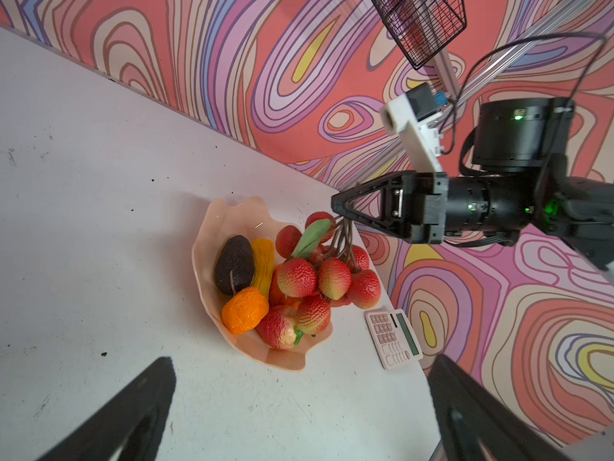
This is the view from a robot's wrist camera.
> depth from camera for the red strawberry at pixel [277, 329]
about 33.4 cm
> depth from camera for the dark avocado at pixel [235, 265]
about 33.8 cm
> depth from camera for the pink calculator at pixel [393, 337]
about 63.7 cm
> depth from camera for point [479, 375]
about 68.7 cm
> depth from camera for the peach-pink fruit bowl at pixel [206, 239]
about 34.4 cm
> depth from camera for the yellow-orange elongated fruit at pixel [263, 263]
about 39.1 cm
